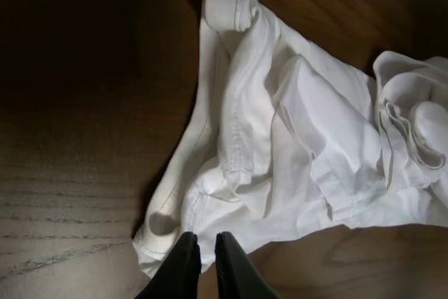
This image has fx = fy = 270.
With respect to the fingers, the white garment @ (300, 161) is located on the right.
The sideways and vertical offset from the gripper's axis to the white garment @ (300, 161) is 6.7 centimeters right and 2.1 centimeters down.
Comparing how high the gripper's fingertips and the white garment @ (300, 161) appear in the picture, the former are lower.
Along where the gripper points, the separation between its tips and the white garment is 10.1 centimeters.
